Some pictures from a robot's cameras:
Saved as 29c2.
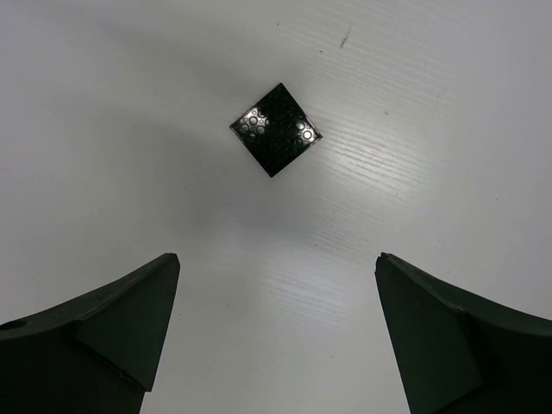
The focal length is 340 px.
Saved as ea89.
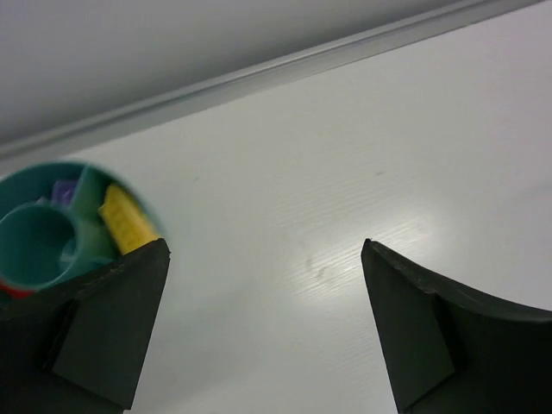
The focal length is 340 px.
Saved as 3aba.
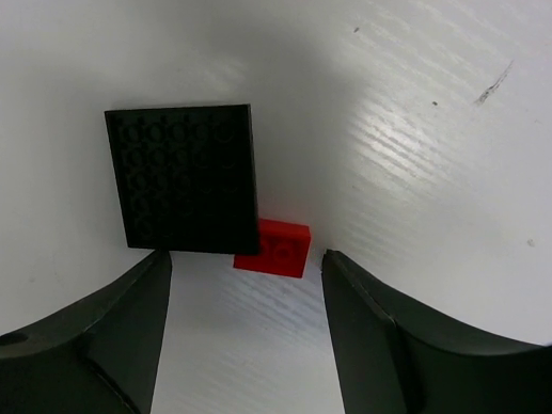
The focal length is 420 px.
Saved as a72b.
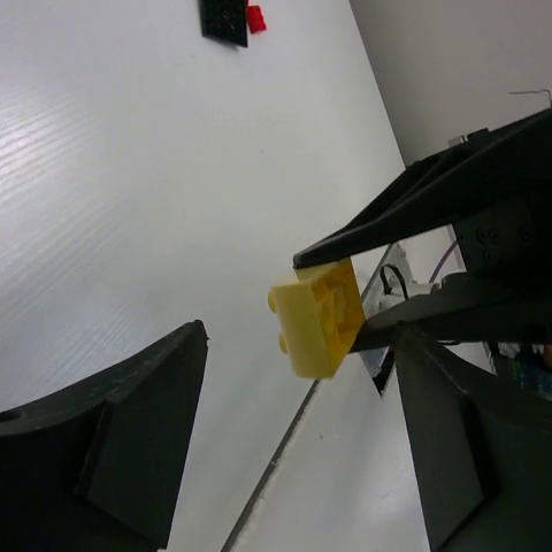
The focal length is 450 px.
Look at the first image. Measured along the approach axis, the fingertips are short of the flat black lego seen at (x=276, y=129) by 122 millimetres.
